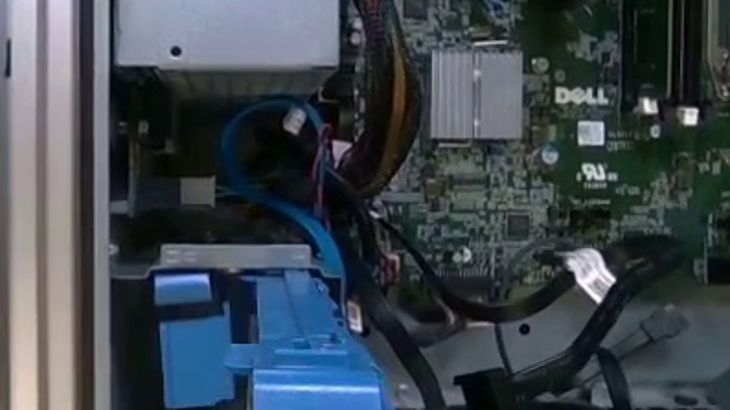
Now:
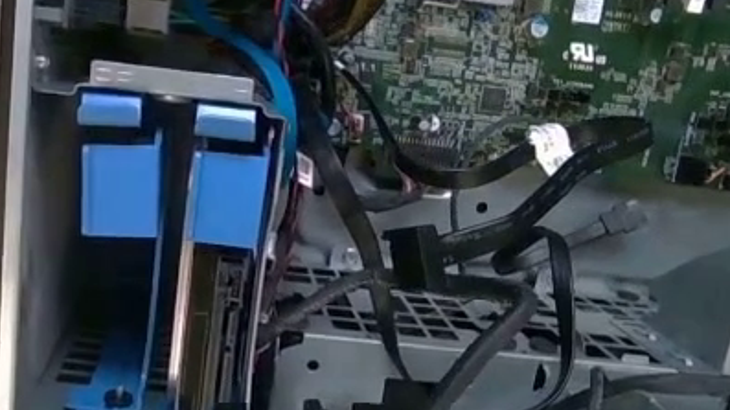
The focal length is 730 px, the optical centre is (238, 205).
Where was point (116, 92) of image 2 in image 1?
[186, 272]
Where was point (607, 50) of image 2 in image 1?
[617, 167]
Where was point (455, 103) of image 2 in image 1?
[482, 234]
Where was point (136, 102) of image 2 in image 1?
[205, 278]
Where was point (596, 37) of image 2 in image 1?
[604, 157]
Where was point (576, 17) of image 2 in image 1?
[582, 141]
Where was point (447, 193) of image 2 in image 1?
[492, 322]
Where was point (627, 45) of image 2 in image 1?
[634, 160]
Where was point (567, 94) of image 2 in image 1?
[587, 213]
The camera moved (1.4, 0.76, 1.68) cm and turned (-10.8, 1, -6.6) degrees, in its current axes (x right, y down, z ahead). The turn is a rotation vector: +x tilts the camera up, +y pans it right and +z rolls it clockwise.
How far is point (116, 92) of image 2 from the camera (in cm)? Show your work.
Match in image 1: (186, 272)
Lens distortion: small
With the camera's turn undone = (186, 272) rotated by (10.8, -1, 6.6) degrees = (174, 127)
Shift in x = 174 - 116 = 58 px
Pixels from centre = 174 - 238 = -64 px
Depth = (focal length * move right - pixels from centre * move ahead) / shift = (730 * 1.4 - (-64) * 1.68) / 58 = (1022 - (-107.52)) / 58 = 1129.52 / 58 = 19.5 cm
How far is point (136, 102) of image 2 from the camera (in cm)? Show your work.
Match in image 1: (205, 278)
Lens distortion: small
With the camera's turn undone = (205, 278) rotated by (10.8, -1, 6.6) degrees = (192, 135)
Shift in x = 192 - 136 = 56 px
Pixels from centre = 192 - 238 = -46 px
Depth = (focal length * move right - pixels from centre * move ahead) / shift = (730 * 1.4 - (-46) * 1.68) / 56 = (1022 - (-77.28)) / 56 = 1099.28 / 56 = 19.6 cm
